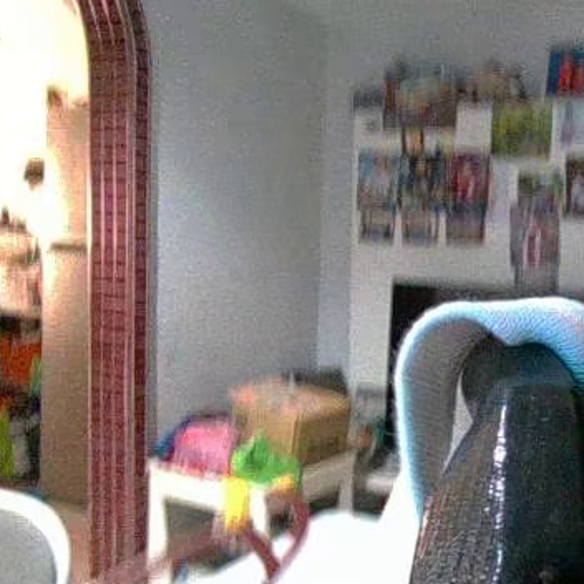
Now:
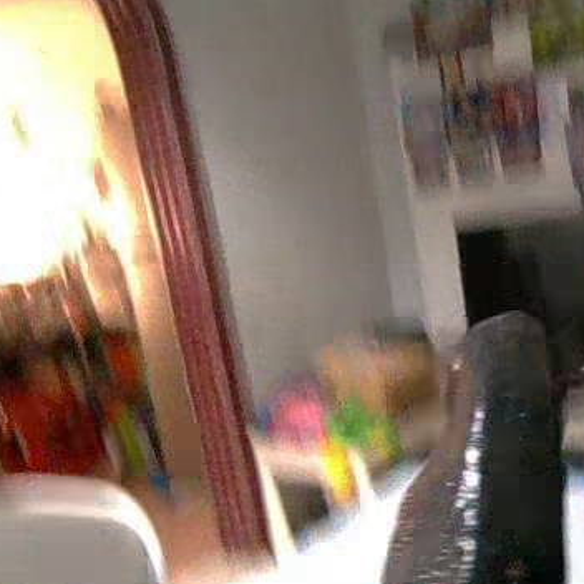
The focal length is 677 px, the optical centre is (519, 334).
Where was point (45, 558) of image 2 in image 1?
out of view
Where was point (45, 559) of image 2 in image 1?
out of view
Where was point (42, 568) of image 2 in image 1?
out of view
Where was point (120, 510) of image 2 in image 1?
[31, 510]
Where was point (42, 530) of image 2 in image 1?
out of view
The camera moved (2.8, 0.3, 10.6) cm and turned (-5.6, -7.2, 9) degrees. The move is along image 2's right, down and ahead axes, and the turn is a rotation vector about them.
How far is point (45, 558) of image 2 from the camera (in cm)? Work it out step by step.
Same point in image 1: out of view, so can't triangulate
Depth by eye ≈ 86.2 cm
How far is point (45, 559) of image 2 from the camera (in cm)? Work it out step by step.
Same point in image 1: out of view, so can't triangulate
Depth by eye ≈ 86.1 cm
